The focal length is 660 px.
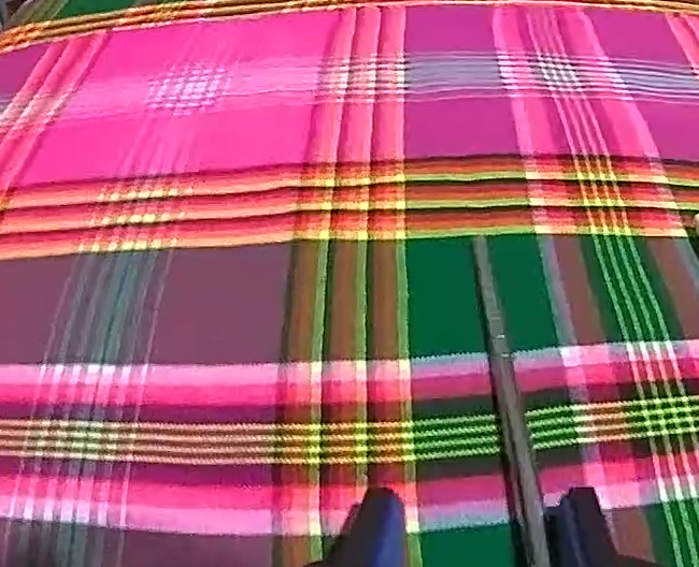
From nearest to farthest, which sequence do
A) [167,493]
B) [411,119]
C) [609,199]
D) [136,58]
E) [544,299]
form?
[167,493], [544,299], [609,199], [411,119], [136,58]

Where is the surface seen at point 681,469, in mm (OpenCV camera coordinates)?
(70, 40, 124)

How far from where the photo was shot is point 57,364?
155 millimetres

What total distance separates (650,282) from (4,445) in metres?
0.167

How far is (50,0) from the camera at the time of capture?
0.311m

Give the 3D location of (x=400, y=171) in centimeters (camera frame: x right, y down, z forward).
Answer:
(1.4, -3.3, 18.9)

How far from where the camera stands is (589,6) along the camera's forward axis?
258 millimetres

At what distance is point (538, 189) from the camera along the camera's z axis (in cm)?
18.1

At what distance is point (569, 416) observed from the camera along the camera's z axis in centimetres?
13.5

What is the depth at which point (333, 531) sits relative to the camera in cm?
12.4

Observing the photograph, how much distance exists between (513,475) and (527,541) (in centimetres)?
1.5

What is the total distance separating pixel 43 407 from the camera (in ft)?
0.484

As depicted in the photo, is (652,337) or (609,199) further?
(609,199)

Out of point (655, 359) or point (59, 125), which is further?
point (59, 125)

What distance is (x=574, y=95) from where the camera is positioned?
0.211m

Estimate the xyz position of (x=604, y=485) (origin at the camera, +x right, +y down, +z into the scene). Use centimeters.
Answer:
(5.2, 4.2, 12.3)

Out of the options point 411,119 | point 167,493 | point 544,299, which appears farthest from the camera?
point 411,119

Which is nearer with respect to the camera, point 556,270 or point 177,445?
point 177,445

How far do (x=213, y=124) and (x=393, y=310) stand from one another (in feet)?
0.324

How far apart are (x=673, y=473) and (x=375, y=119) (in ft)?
0.454

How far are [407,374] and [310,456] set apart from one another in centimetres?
2.9

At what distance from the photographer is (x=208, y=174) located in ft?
0.640

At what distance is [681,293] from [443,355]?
2.57 inches
